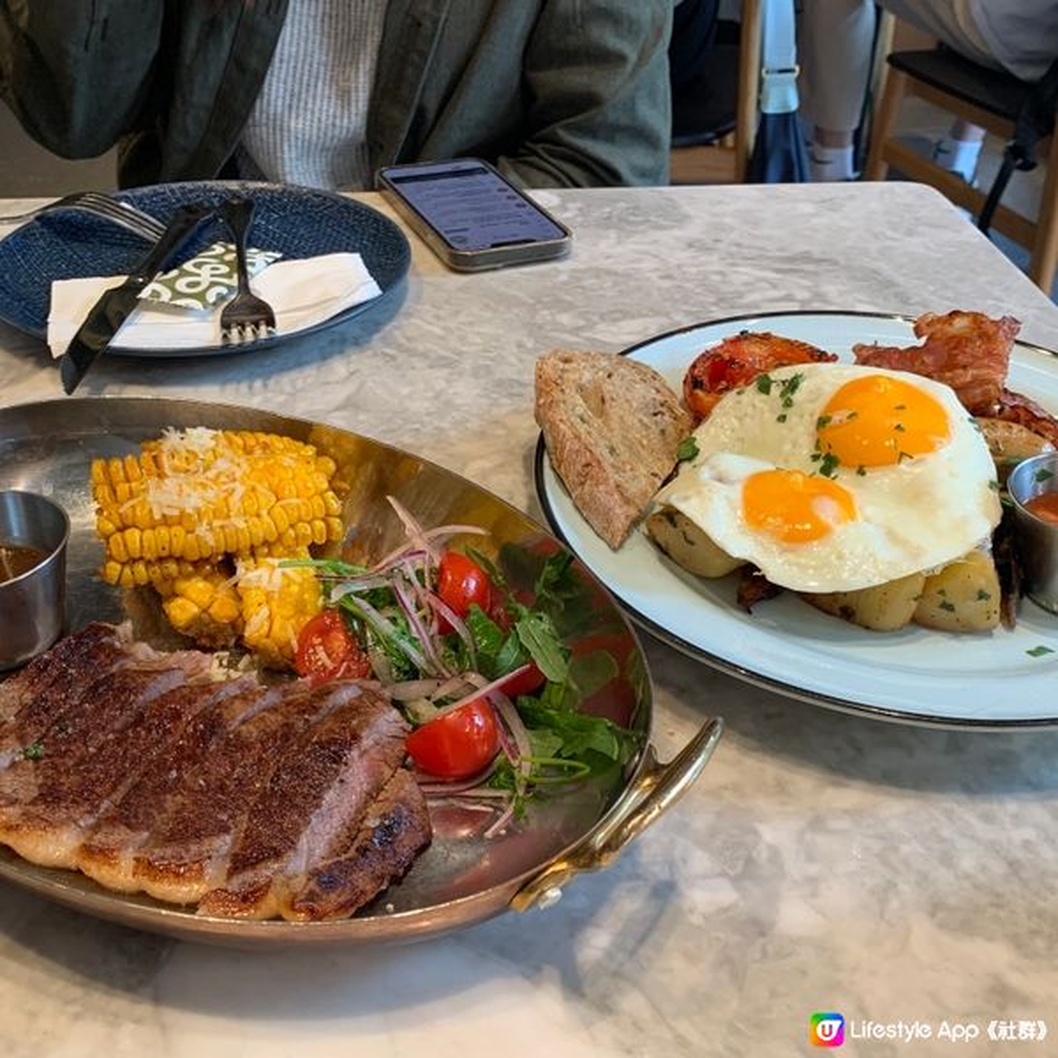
The depth of the corn on the cob at [212, 499] is 0.69 metres.
The depth of the fried egg is 0.70 metres.
The depth of point [272, 231] is 0.97 metres.
The depth of point [265, 875] is 0.55 metres.
